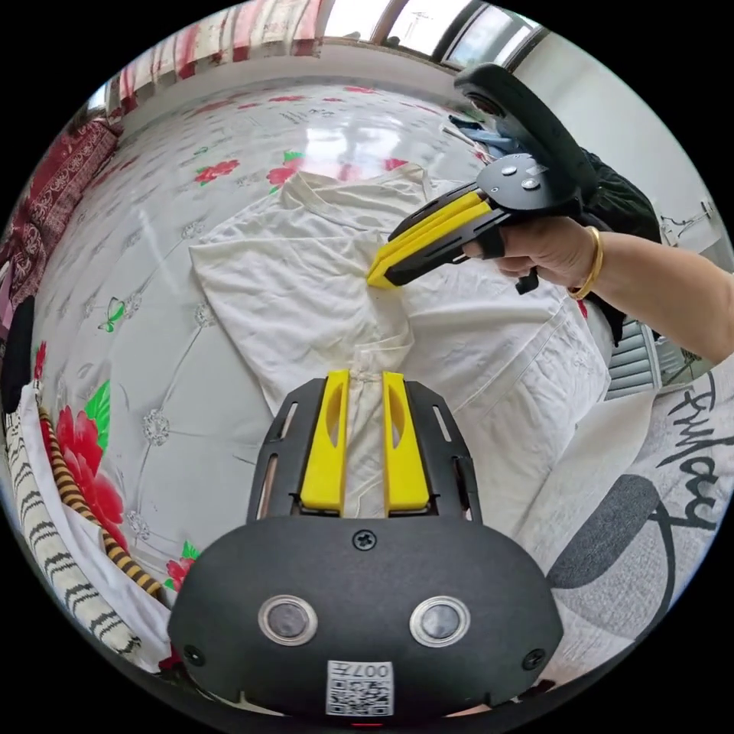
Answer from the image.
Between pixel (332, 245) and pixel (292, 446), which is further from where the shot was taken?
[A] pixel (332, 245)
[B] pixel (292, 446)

A

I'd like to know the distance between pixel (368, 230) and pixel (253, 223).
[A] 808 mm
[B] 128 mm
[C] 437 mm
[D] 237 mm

B

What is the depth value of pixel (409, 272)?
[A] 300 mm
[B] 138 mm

B

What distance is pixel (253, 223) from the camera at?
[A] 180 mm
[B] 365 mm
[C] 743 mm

A

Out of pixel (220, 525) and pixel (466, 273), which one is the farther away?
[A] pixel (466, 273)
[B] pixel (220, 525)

A

